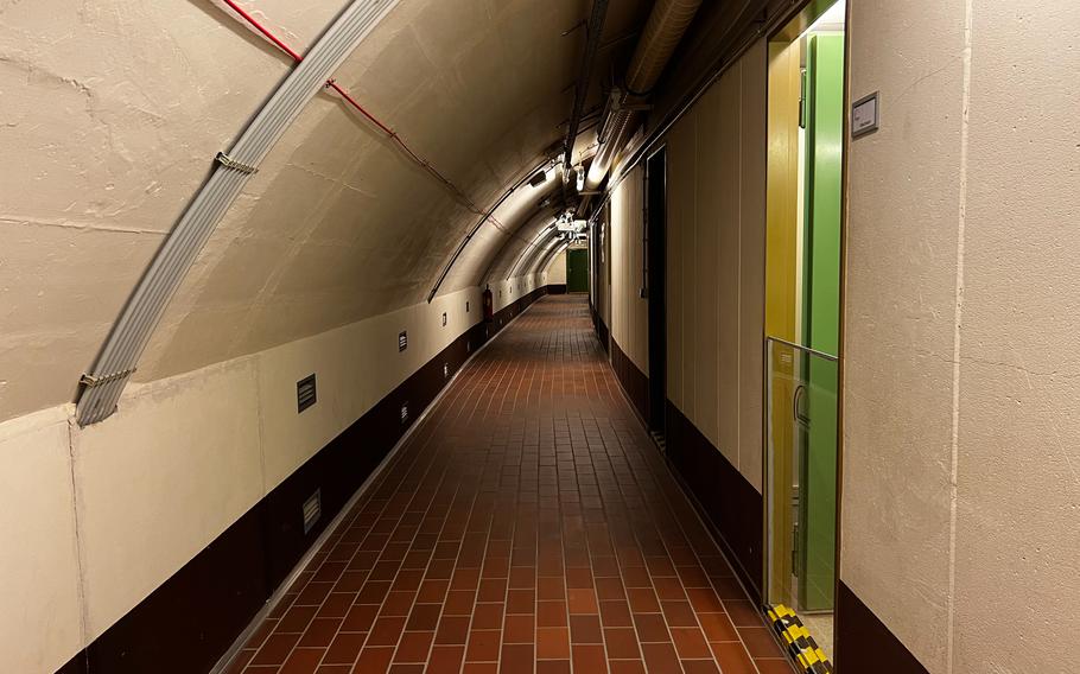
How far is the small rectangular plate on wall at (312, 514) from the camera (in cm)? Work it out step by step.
Opposite edges: (318, 489), (305, 533)
Physical span ≈ 27.2 cm
Span in the image = √((318 − 305)² + (533 − 489)²) = 46 px
Focal length ≈ 730 px
Depth = focal length × physical span ÷ span in the image = 730 × 27.2 ÷ 46 = 431.7 cm
